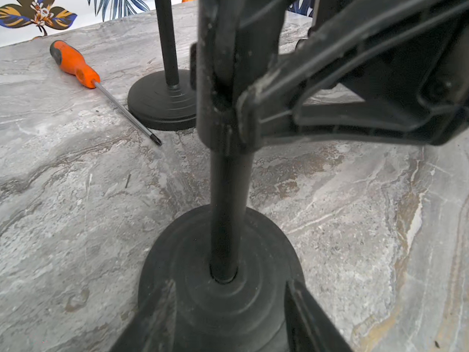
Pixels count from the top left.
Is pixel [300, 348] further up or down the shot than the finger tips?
down
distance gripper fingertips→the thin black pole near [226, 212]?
approximately 29mm
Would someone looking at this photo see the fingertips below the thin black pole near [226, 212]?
yes
